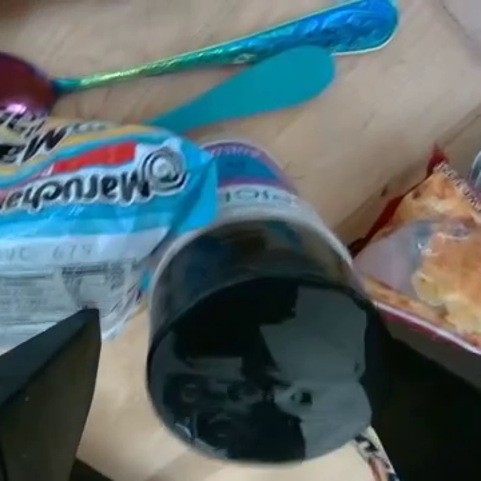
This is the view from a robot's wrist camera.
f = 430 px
distance from fingertips to the dark-capped jar seen at (261, 340): 3 centimeters
